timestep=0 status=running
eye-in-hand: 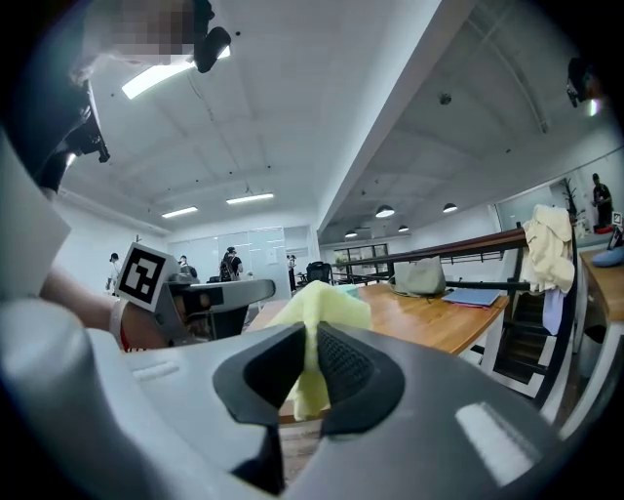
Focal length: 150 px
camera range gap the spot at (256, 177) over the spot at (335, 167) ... 1.43 m.
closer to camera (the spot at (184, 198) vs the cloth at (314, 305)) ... The cloth at (314, 305).
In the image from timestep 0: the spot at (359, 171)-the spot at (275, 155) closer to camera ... The spot at (359, 171).
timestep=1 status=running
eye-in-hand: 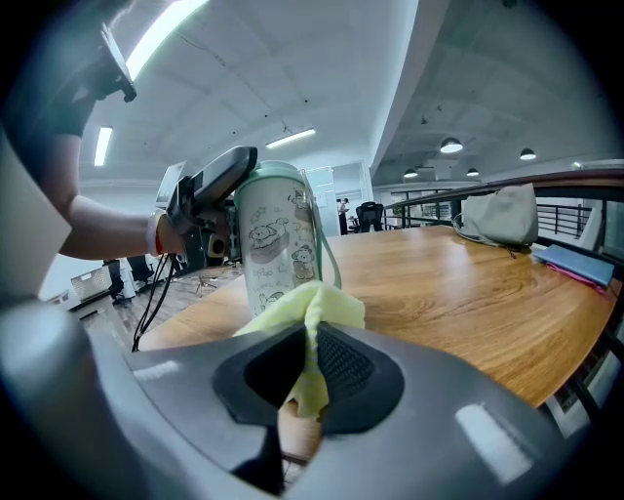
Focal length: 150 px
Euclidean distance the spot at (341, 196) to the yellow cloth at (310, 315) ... 4.44 m.
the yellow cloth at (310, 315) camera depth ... 0.11 m.
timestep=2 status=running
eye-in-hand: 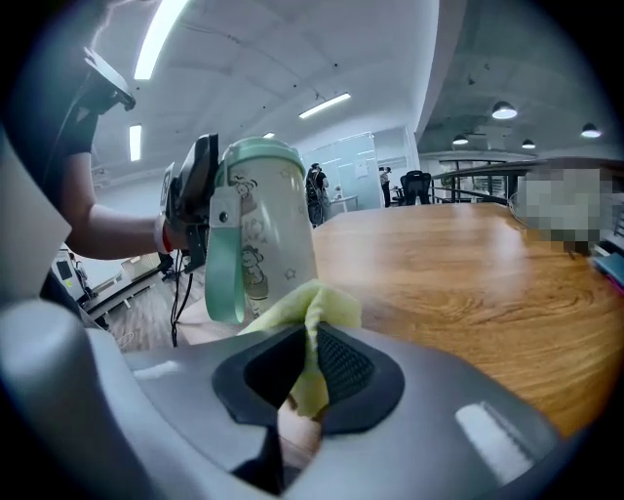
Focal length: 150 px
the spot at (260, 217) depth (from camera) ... 0.11 m.
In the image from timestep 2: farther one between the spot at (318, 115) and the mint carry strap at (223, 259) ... The spot at (318, 115).
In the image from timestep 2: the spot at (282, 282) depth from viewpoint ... 0.13 m.
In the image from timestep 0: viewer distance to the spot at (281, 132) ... 2.47 m.
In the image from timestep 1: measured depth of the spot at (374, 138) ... 2.42 m.
